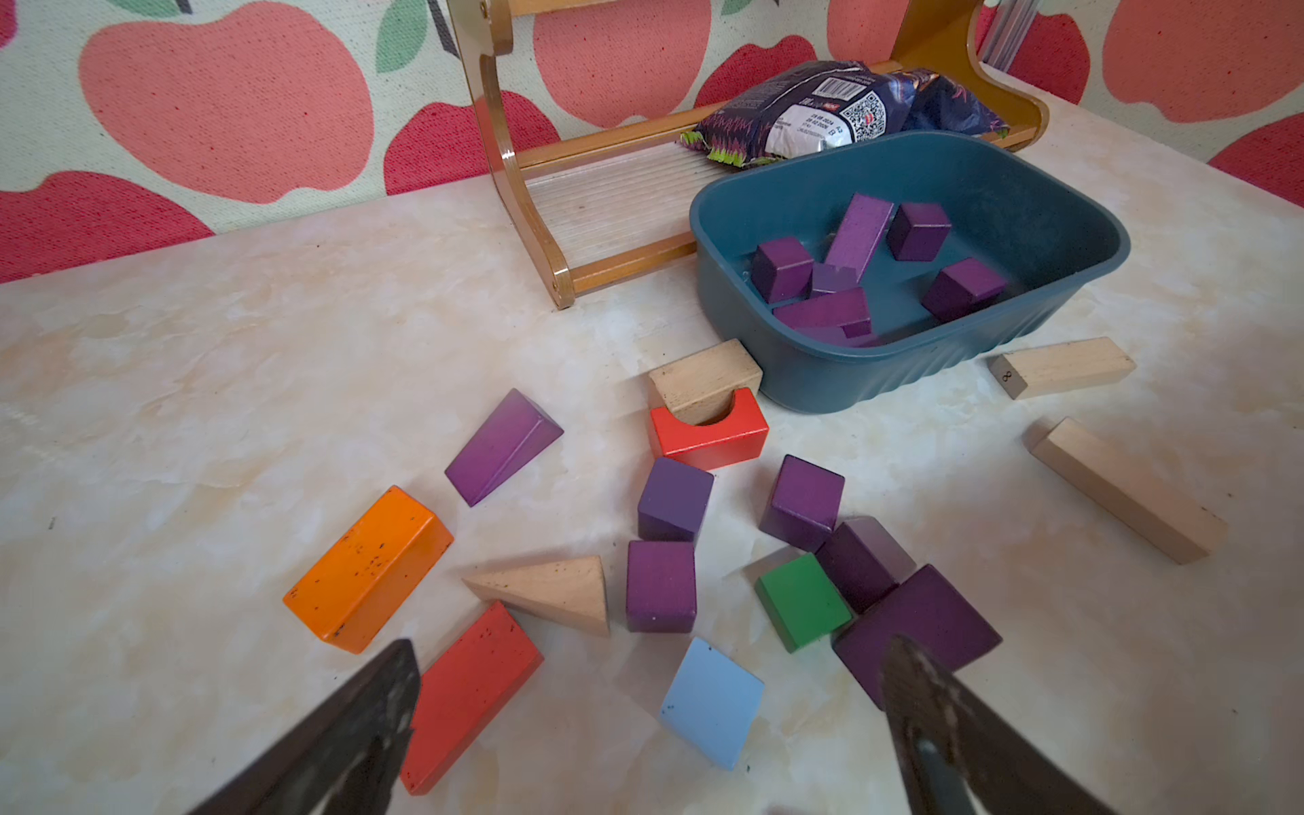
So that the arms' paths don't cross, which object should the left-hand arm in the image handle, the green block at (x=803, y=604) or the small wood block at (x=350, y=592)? the small wood block
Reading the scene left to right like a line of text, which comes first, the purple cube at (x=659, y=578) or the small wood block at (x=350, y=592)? the small wood block
